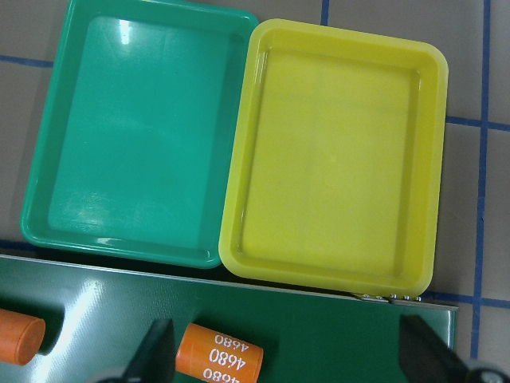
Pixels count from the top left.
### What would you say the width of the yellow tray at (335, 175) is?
Maybe 25.8 cm.

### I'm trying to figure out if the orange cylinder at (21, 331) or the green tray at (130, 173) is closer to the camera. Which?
The orange cylinder is in front.

